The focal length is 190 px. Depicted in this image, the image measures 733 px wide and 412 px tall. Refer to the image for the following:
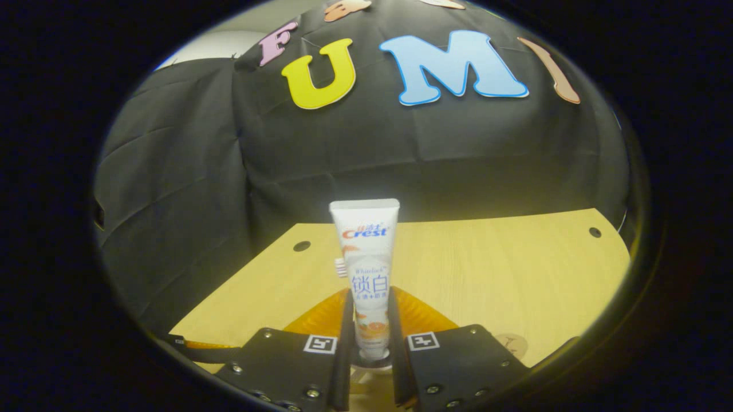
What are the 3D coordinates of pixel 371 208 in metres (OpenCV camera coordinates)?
(0.003, -0.002, 0.098)

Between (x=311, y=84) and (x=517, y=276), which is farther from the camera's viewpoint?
(x=311, y=84)

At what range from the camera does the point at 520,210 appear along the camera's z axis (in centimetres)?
38.7

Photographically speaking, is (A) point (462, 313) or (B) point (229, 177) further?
(B) point (229, 177)

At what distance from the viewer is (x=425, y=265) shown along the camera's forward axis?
1.132 feet

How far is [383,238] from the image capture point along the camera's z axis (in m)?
0.104

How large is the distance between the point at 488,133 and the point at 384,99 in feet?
0.967

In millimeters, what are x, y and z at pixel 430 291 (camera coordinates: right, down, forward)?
(110, 158, 277)

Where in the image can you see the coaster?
[512, 344]

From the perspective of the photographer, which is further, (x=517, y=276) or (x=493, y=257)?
(x=493, y=257)

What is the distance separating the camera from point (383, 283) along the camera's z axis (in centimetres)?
11.3

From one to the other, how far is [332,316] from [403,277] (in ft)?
0.845

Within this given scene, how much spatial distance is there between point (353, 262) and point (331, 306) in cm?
4.2

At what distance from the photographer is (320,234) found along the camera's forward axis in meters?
0.556

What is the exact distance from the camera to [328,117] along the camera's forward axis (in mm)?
510

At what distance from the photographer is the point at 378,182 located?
545 mm

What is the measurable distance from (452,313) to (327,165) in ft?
1.883

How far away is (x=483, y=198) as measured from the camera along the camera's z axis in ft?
1.413
